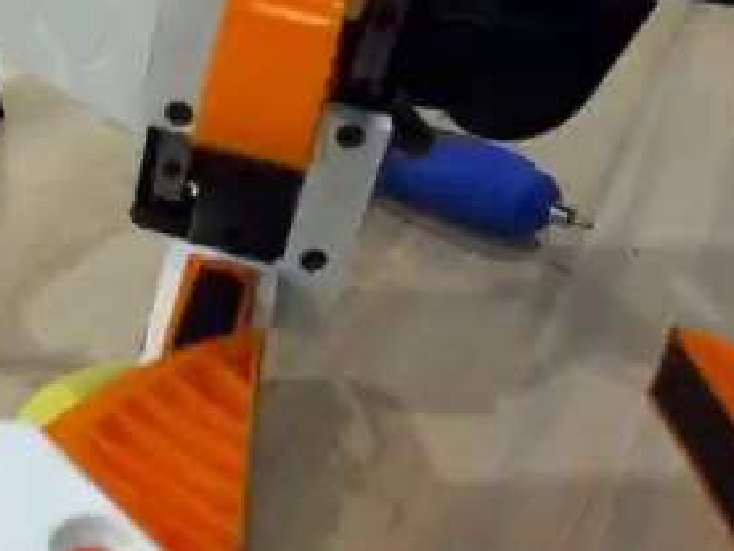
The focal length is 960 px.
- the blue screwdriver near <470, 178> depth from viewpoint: 21.3 in
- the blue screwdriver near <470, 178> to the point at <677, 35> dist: 15.9 in
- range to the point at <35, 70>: 11.6 in
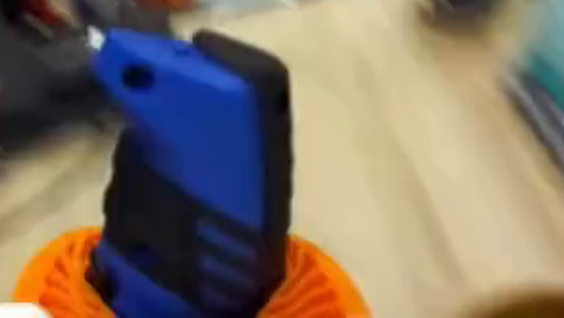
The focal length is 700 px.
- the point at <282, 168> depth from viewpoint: 5.9 in
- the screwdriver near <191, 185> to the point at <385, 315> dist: 19.0 in
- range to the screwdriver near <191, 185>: 6.0 in
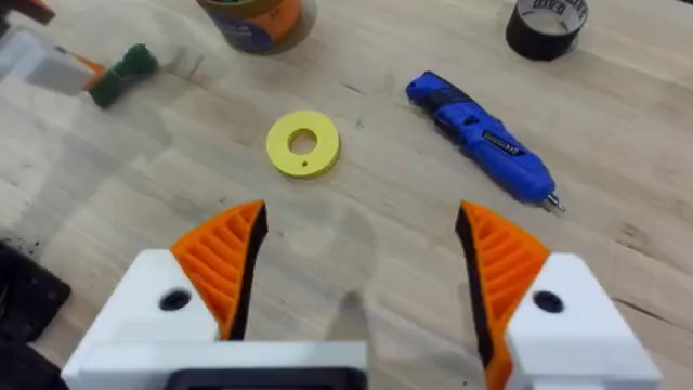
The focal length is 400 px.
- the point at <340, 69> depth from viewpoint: 21.0 in
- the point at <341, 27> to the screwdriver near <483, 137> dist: 10.3 in
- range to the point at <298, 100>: 20.5 in
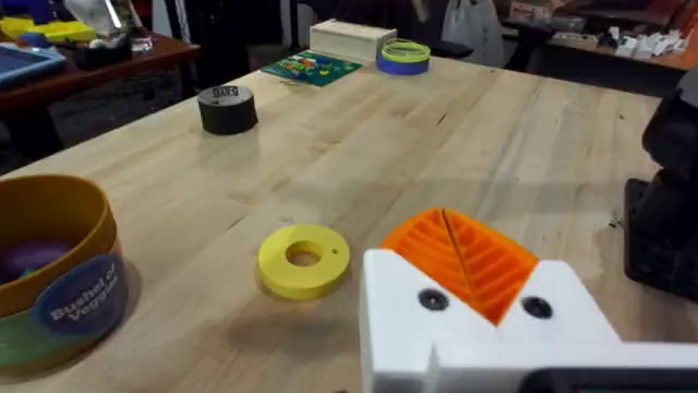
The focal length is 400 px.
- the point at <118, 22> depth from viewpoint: 53.6 in
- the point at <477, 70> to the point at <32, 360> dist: 35.9 in
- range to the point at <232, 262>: 15.6 in
